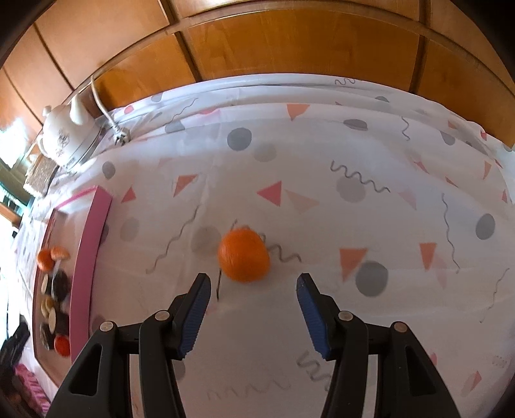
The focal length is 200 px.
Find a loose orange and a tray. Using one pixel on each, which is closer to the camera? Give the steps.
Loose orange: at (244, 256), depth ≈ 13.2 cm
Tray: at (87, 257), depth ≈ 17.3 cm
Comparison: 13.2 < 17.3
Closer: loose orange
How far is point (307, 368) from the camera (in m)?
0.117
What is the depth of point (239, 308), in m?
0.147
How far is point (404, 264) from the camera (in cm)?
13.4
